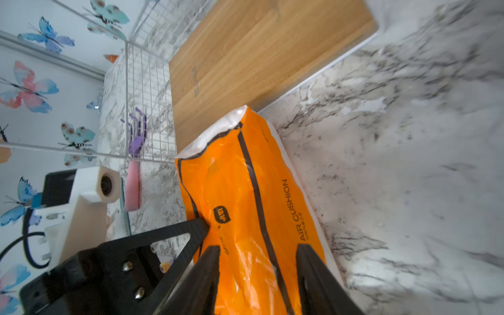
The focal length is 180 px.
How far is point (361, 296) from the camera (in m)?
0.14
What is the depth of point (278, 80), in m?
0.18
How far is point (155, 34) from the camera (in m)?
0.42
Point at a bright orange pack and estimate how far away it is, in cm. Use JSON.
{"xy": [242, 189], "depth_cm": 12.5}
